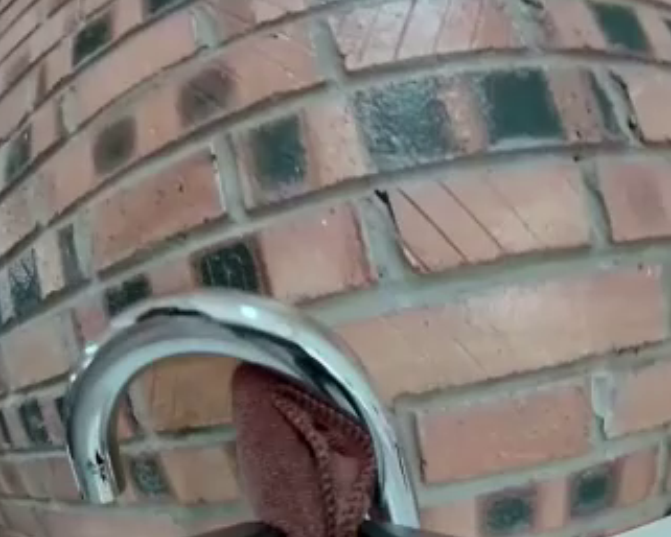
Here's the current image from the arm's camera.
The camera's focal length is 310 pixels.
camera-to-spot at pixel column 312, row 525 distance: 2.9 in
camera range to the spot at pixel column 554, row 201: 6.5 in
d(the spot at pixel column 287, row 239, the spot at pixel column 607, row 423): 9.1 in
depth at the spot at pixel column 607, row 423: 5.8 in
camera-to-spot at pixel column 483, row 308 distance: 6.6 in
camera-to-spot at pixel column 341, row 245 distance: 7.1 in
